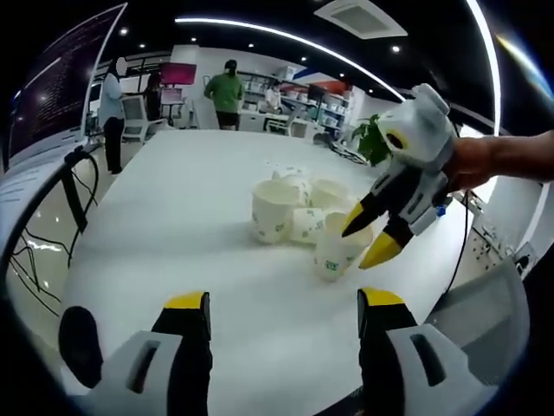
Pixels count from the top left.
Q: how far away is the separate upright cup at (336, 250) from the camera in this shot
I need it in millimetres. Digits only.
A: 213
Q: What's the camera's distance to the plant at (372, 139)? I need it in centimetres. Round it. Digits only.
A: 76
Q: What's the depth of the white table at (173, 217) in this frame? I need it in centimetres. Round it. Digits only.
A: 30
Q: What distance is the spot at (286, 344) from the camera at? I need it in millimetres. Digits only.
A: 160
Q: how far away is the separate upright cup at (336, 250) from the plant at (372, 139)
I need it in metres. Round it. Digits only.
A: 0.77
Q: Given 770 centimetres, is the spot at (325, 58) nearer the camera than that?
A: Yes
